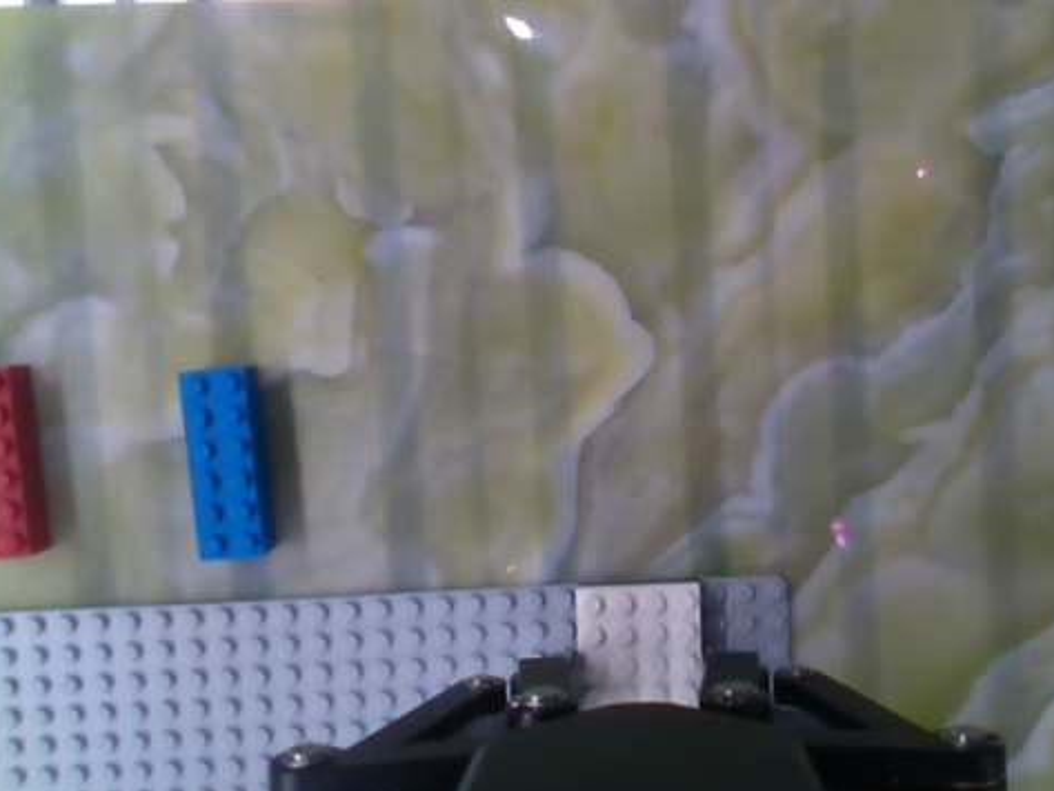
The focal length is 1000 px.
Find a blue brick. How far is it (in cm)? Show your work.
Pixel: (227, 452)
Edges: (217, 370), (238, 558)
Span in pixels = sqrt((238 - 217)^2 + (558 - 370)^2) = 189 px
True span ≈ 4.7 cm
Distance = focal length * true span / span in pixels = 1000 * 4.7 / 189 = 24.9 cm
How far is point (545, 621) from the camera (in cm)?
26.4
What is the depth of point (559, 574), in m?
0.27
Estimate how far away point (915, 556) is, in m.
0.27
